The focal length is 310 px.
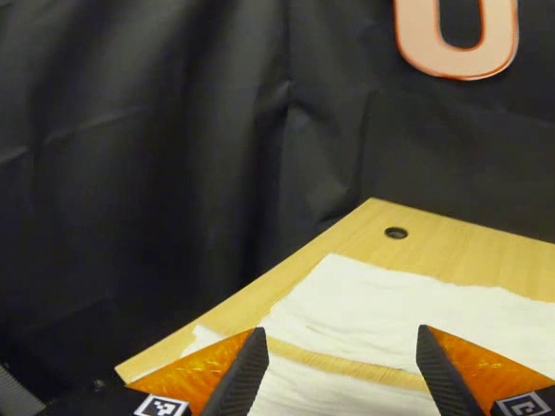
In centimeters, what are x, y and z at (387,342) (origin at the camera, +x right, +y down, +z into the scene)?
(15.8, 23.7, 40.2)

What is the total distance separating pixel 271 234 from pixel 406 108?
2.000ft

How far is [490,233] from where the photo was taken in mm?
655

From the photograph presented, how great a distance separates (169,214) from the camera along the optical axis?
2.495 feet

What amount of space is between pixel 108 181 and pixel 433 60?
0.791 metres

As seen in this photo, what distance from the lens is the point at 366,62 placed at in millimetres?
660

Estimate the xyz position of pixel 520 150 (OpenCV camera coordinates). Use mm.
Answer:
(527, -146, 502)

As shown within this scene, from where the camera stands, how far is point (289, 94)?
80.7cm

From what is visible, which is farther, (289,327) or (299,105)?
(299,105)

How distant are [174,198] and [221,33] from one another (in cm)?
48.3

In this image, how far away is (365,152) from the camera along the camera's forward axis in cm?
79.4

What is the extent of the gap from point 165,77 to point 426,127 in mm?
627

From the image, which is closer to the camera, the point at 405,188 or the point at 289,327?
the point at 289,327

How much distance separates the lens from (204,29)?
1.968ft

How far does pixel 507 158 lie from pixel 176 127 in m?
0.779

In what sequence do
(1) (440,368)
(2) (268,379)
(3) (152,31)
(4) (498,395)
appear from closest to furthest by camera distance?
(4) (498,395) → (1) (440,368) → (2) (268,379) → (3) (152,31)

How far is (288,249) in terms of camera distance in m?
0.997

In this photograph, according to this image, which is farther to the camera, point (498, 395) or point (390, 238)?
point (390, 238)

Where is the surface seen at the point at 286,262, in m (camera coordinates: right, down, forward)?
(0.017, 0.131, 0.635)

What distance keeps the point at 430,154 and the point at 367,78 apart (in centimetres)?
27.4

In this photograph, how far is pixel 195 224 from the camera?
834 mm

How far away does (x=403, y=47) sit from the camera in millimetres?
571

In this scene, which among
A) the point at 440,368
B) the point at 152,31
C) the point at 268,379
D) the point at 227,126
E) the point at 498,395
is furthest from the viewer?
the point at 227,126
